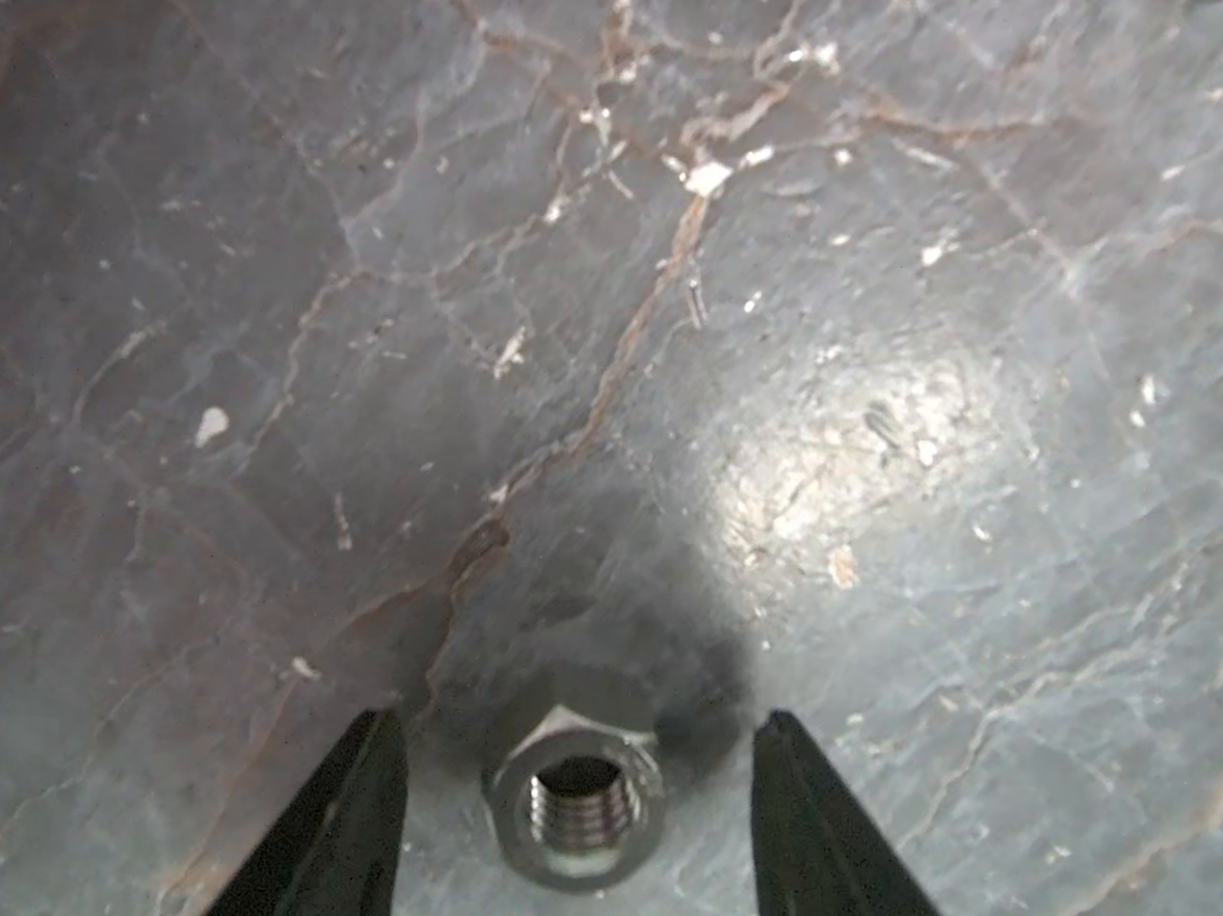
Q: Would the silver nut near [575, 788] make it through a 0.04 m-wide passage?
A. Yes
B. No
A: A.
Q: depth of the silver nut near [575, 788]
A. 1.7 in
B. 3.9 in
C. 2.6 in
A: B.
